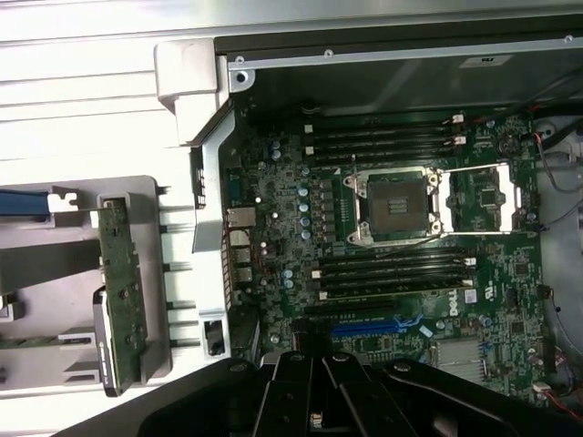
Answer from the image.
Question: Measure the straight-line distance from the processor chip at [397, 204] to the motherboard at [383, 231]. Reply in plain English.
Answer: Measured point to point, the processor chip at [397, 204] and the motherboard at [383, 231] are 1.2 in apart.

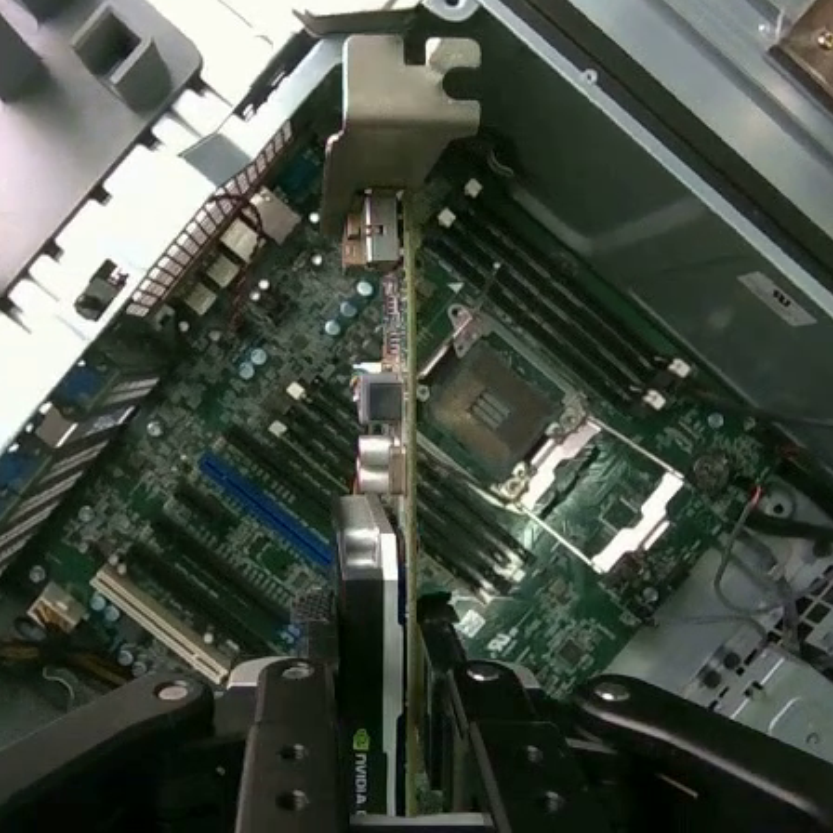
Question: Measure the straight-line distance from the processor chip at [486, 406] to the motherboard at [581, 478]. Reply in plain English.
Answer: Measured point to point, the processor chip at [486, 406] and the motherboard at [581, 478] are 2.5 in apart.

